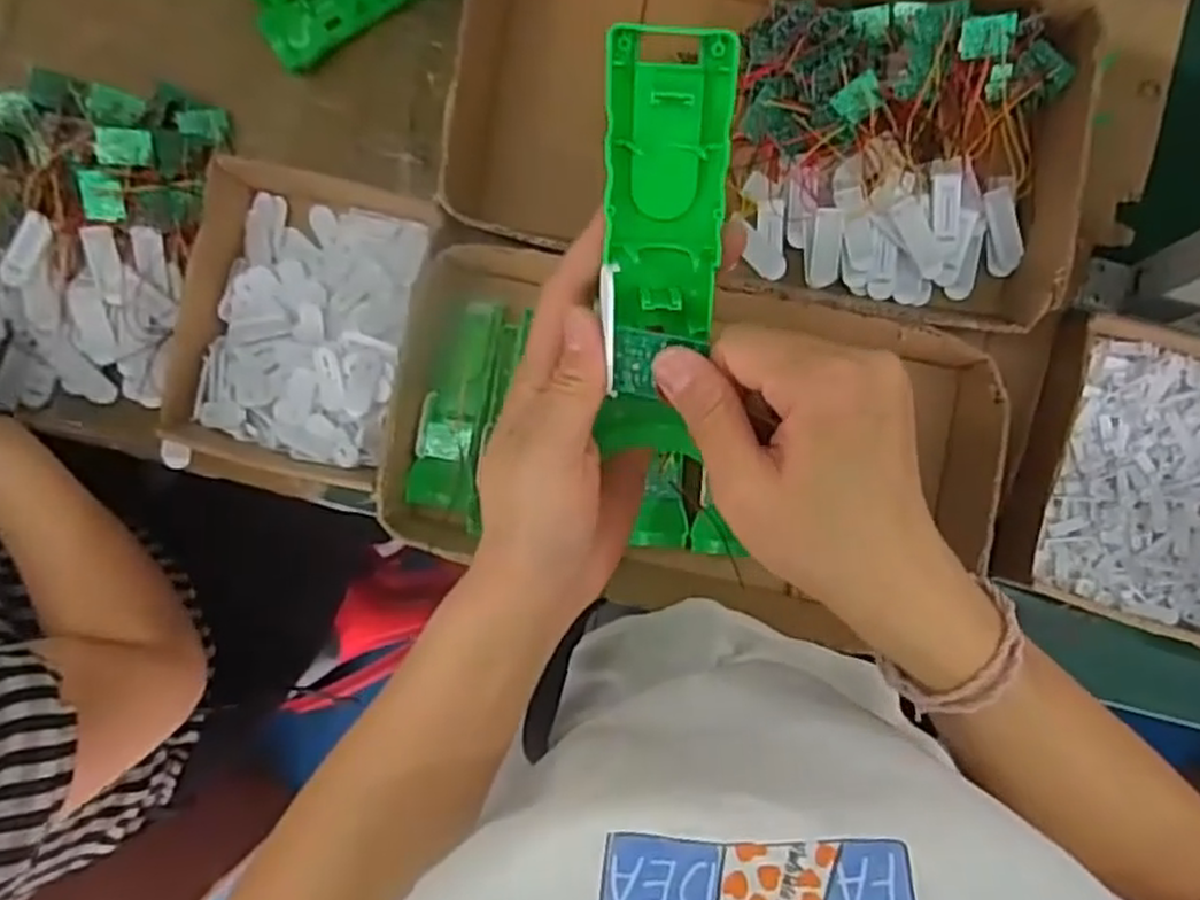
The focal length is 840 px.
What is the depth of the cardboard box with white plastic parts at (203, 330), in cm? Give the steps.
Endpoints: (327, 175), (254, 484)
Actual size ≈ 24.3 cm
Size in the image = √((327 - 254)² + (484 - 175)²) = 318 px
Depth = focal length · actual size / size in the image = 840 · 24.3 / 318 = 64.2 cm
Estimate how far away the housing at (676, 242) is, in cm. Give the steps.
Endpoints: (673, 27), (659, 454)
Actual size ≈ 15.3 cm
Size in the image = √((673 - 659)² + (454 - 27)²) = 427 px
Depth = focal length · actual size / size in the image = 840 · 15.3 / 427 = 30.1 cm
